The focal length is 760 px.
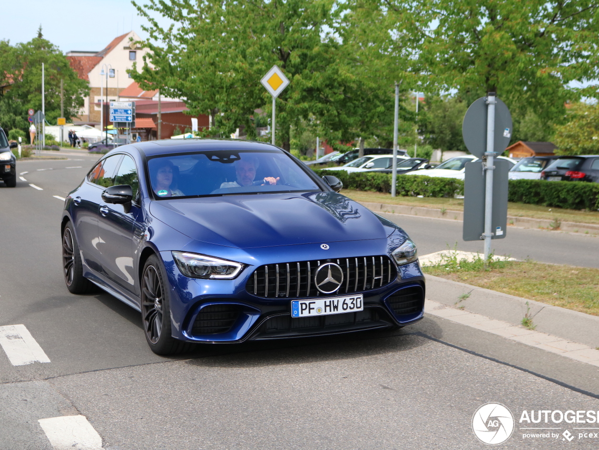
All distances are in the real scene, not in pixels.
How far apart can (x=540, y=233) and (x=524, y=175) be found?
35.2 feet

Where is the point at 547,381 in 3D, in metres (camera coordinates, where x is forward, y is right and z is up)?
(4.78, 1.55, -0.98)

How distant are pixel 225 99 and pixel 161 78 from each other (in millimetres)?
9676

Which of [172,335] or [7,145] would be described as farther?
[7,145]

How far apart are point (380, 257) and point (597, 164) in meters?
18.0

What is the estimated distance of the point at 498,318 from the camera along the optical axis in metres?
6.44

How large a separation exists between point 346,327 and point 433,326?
1.36 metres

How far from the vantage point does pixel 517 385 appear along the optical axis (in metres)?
4.70

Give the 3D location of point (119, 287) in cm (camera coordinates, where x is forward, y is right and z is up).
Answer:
(634, -150, -52)

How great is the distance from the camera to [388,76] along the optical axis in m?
19.8

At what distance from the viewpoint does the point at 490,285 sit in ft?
23.4

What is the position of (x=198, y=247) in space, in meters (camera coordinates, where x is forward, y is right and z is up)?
(5.00, -0.66, -0.15)

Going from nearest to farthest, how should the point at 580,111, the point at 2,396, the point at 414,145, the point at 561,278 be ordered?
the point at 2,396
the point at 561,278
the point at 580,111
the point at 414,145

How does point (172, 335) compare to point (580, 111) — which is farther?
point (580, 111)

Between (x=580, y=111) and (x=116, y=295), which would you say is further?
(x=580, y=111)

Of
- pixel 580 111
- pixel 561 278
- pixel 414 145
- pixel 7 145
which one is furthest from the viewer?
pixel 414 145

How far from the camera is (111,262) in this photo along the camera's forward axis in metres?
6.42

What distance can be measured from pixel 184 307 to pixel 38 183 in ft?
74.5

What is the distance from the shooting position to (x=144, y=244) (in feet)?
18.0

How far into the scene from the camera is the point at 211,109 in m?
30.1

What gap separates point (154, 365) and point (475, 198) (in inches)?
165

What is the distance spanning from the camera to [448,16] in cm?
1772

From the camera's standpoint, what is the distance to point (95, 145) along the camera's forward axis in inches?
2974
